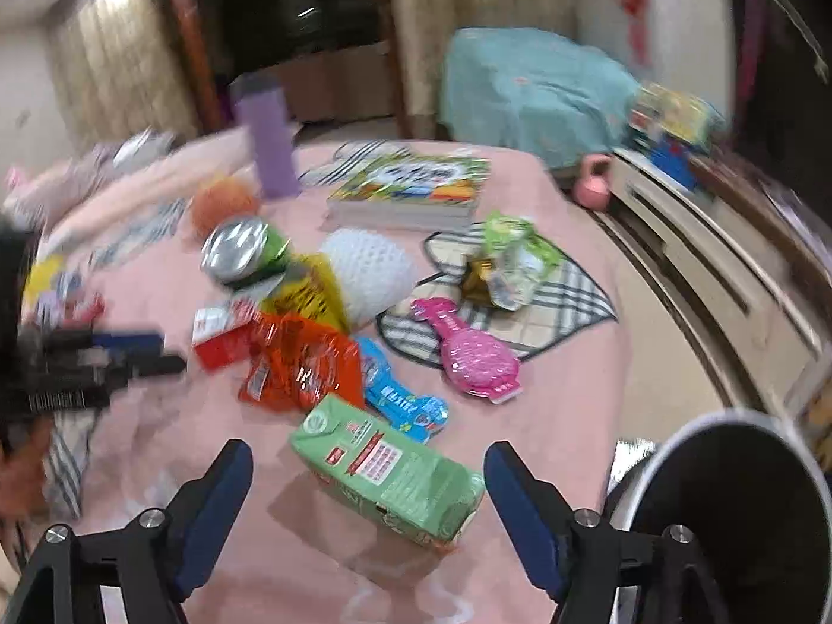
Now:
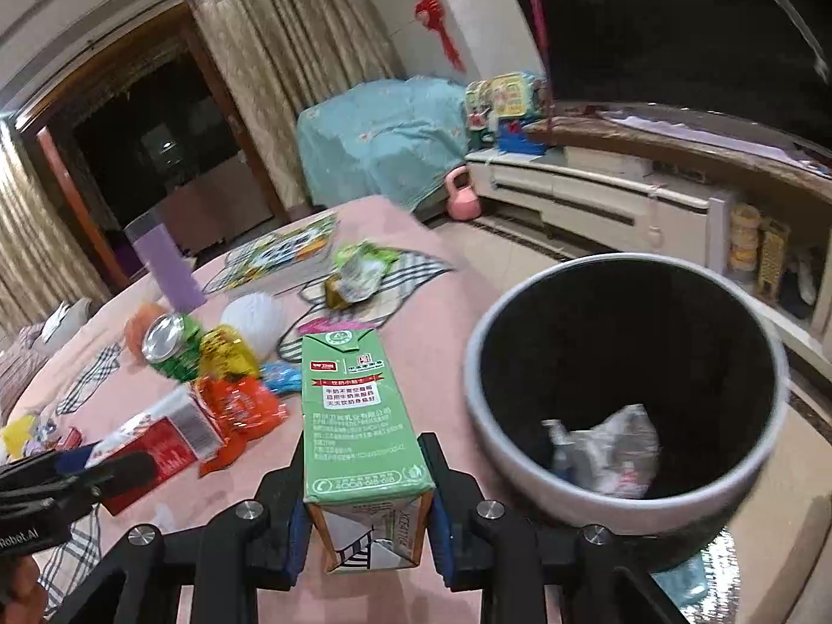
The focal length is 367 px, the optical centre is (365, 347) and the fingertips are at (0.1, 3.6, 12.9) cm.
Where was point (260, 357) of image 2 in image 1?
[356, 321]
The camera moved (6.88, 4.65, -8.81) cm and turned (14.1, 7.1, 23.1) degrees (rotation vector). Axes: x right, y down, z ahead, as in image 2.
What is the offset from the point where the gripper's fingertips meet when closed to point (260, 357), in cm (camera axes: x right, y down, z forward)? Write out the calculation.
In image 1: (356, 321)
Lens distortion: small
Corrected for the turn = (356, 321) rotated by (-14.1, -7.1, -23.1) degrees = (319, 425)
Parallax in y = 425 − 357 = 68 px
Pixels from centre = 425 − 347 = 78 px
Depth = (focal length × move down − pixels from centre × move ahead) ÷ parallax = (367 × 4.65 − 78 × (-8.81)) ÷ 68 = (1706.55 − (-687.18)) ÷ 68 = 2393.73 ÷ 68 = 35.2 cm
Right of the camera ≈ -10.4 cm
Down from the camera ≈ 1.0 cm
Offset = (right, down, depth) − fingertips = (-10.4, 1.0, 35.2) − (0.1, 3.6, 12.9) = (-10.5, -2.6, 22.3) cm
Between the fingers? no
